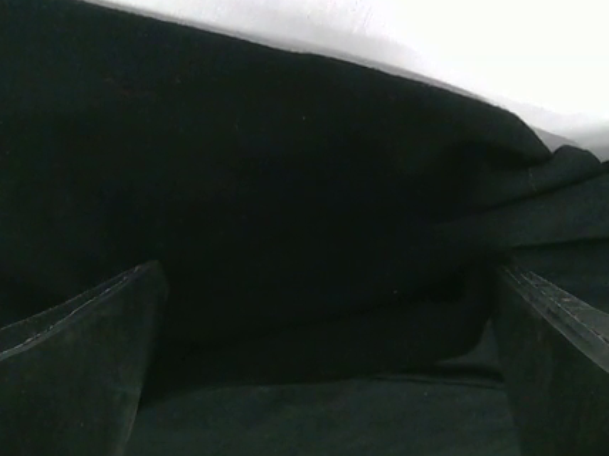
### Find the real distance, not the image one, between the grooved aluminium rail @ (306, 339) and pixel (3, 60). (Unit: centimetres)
I can't answer that: there isn't a grooved aluminium rail in the photo.

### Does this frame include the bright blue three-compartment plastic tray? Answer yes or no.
no

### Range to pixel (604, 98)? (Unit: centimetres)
Relative to the camera, pixel (604, 98) sits at a depth of 13.8 centimeters.

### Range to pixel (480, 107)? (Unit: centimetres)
In camera coordinates, pixel (480, 107) has a depth of 13.3 centimeters.

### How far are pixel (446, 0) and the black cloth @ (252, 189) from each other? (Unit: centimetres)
Measured in 3D, the distance from pixel (446, 0) to the black cloth @ (252, 189) is 6.5 centimeters.

